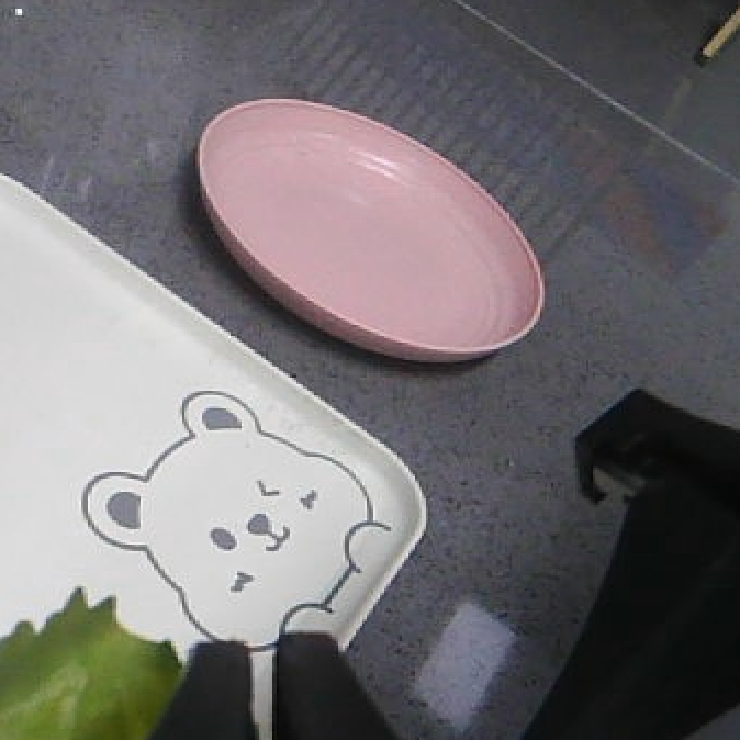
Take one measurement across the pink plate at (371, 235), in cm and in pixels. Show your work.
True size ≈ 19.4 cm
Edges: (198, 149), (536, 318)
Apparent size = √((536 − 198)² + (318 − 149)²) = 378 px
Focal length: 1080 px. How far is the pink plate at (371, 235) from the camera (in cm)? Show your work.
Depth = focal length × true size / apparent size = 1080 × 19.4 / 378 = 55.4 cm
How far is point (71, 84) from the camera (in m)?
0.600
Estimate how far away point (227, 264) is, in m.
0.536
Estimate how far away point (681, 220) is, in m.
0.775
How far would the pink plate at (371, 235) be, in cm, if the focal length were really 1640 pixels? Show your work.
Depth = focal length × true size / apparent size = 1640 × 19.4 / 378 = 84.2 cm
